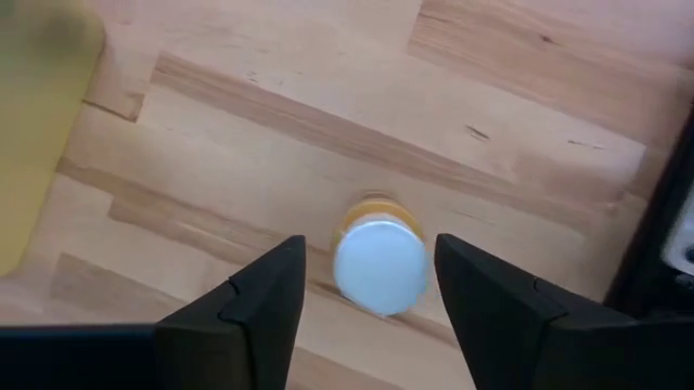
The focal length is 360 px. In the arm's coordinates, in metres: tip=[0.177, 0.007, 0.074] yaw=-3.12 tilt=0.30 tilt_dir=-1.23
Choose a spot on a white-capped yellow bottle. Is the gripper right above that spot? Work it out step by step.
White-capped yellow bottle: pixel (378, 263)
Spot straight below the gripper: (379, 251)
Offset right in the picture ≈ 0.000 m
Offset up in the picture ≈ 0.000 m
Picture right, in the arm's axes = (cos(yaw), sin(yaw)) = (cos(-3.12), sin(-3.12)) = (-1.000, -0.022)
Picture up, in the arm's axes = (-sin(yaw), cos(yaw)) = (0.022, -1.000)
Move = offset right * picture right + offset up * picture up = 0.000 * (-1.000, -0.022) + 0.000 * (0.022, -1.000) = (0.000, 0.000) m
Target = tip + move = (0.177, 0.007) + (0.000, 0.000) = (0.177, 0.007) m
Distance to move = sqrt(0.000^2 + 0.000^2) = 0.000 m
Lined up (within 0.02 m)? 0.000 < 0.02, so yes
